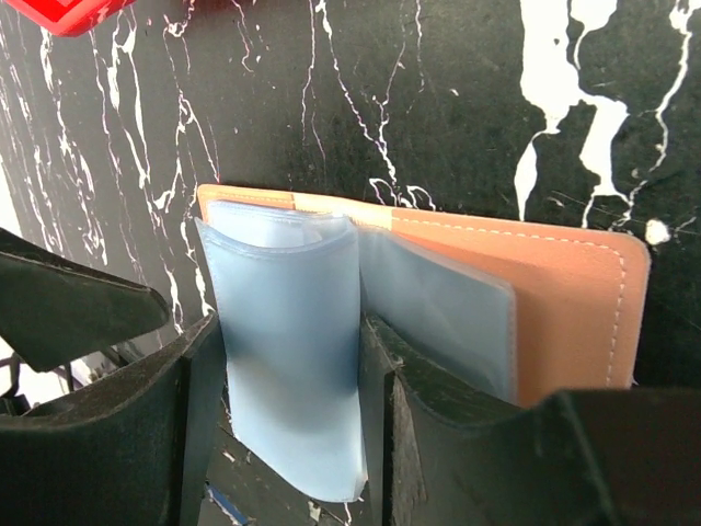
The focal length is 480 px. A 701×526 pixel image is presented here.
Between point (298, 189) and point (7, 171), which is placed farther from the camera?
point (7, 171)

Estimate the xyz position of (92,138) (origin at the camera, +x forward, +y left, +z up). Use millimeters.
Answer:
(276, 157, 75)

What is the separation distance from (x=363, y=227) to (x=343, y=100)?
0.120 feet

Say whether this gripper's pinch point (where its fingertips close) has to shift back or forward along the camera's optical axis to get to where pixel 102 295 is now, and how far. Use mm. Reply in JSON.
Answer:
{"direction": "forward", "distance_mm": 25}

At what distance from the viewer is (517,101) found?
10.3cm

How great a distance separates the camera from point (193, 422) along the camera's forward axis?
0.328ft

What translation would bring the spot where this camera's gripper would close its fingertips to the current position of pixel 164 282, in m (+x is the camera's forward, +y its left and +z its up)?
(0.114, 0.086, 0.008)

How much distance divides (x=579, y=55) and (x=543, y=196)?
28 mm

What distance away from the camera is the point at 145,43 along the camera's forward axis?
20.2 centimetres

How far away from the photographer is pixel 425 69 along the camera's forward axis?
116mm

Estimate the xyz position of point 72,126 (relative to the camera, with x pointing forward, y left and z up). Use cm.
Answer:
(29.4, 18.0, 8.9)

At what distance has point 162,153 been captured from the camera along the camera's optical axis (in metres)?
0.219

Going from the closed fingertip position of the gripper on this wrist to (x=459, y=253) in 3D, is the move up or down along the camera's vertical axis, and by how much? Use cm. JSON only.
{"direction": "up", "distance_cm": 2.1}

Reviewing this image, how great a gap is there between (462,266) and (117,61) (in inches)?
8.03

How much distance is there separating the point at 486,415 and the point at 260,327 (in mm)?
72

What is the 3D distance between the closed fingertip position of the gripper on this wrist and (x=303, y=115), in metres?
0.065

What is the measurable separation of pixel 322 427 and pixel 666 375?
0.294 feet

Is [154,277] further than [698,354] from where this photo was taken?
Yes

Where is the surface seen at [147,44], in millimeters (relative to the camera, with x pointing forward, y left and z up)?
(201, 89, 96)

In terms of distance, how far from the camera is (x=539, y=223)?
0.108 metres

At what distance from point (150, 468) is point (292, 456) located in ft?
0.269

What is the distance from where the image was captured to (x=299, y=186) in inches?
6.25

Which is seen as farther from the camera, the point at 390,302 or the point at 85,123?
the point at 85,123

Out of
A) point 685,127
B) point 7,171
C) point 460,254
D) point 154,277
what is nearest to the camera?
point 685,127

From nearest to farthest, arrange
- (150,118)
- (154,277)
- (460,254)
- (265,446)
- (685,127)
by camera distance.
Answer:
(685,127) < (460,254) < (265,446) < (150,118) < (154,277)

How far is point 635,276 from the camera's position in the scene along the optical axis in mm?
95

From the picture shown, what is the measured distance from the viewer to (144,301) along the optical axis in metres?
0.175
